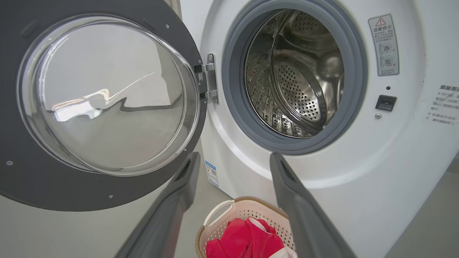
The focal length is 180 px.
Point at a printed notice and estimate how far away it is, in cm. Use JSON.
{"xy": [381, 24], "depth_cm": 23.1}
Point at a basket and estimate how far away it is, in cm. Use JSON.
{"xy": [247, 206], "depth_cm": 52.5}
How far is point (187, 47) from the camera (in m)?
0.447
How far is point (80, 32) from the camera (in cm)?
29.6
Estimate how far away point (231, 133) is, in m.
0.560
